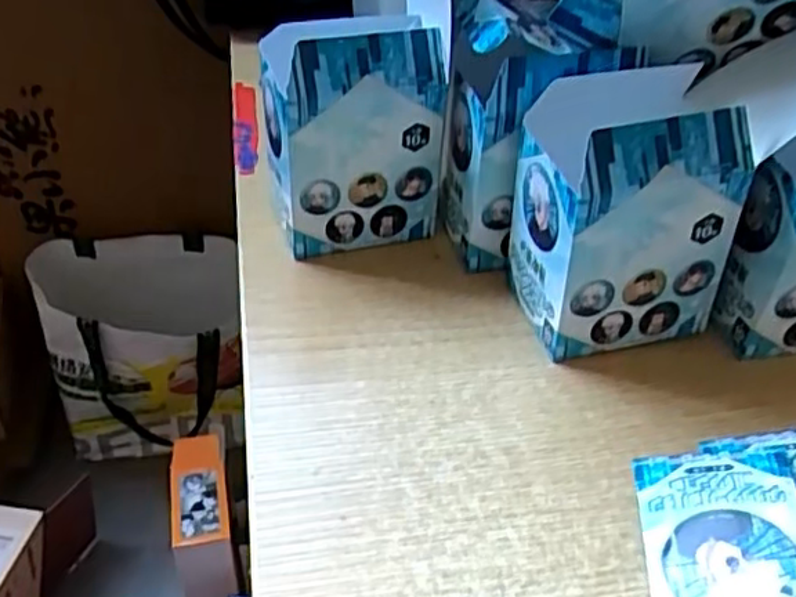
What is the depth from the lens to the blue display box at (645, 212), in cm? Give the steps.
Opposite edges: (634, 68), (634, 346)
Real size parallel to the image plane ≈ 15.0 cm
Size in the image = 346 − 68 = 278 px
Focal length ≈ 810 px
Distance = focal length × real size ÷ size in the image = 810 × 15.0 ÷ 278 = 43.7 cm
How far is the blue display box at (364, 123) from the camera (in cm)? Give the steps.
Opposite edges: (350, 17), (348, 250)
Real size parallel to the image plane ≈ 14.3 cm
Size in the image = √((350 − 348)² + (250 − 17)²) = 233 px
Distance = focal length × real size ÷ size in the image = 810 × 14.3 ÷ 233 = 49.7 cm
